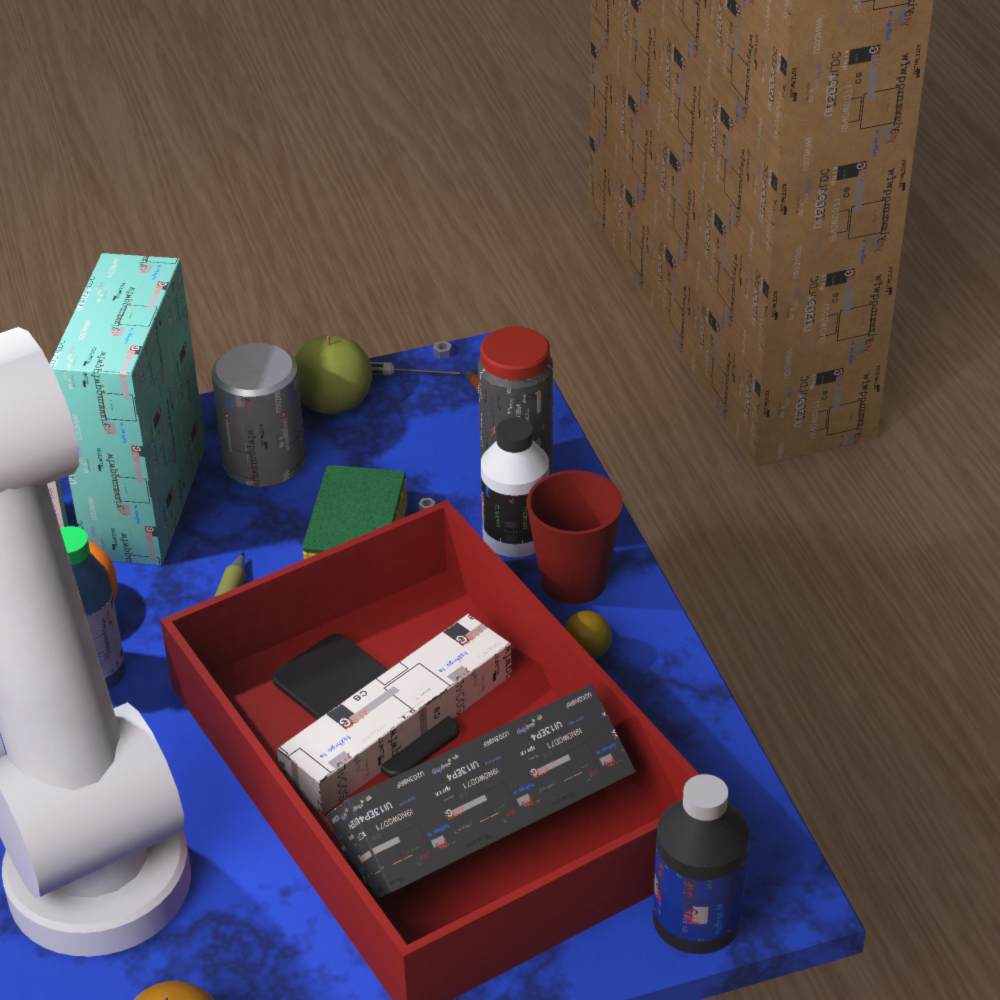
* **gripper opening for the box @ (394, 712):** 0.06 m.
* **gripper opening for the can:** 0.07 m.
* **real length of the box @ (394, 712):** 0.21 m.
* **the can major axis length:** 0.13 m.
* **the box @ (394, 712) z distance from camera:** 1.67 m.
